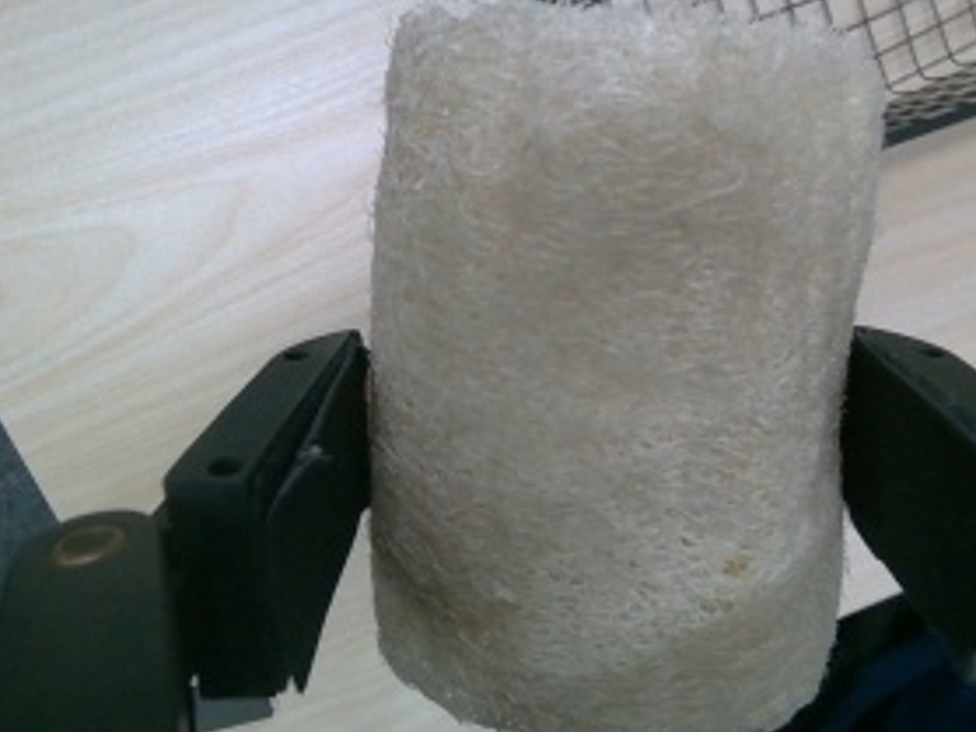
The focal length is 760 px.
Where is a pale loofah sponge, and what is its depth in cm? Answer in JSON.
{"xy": [627, 190], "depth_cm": 7.1}
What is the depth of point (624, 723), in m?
0.082
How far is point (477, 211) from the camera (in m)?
0.074
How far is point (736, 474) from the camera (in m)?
0.078
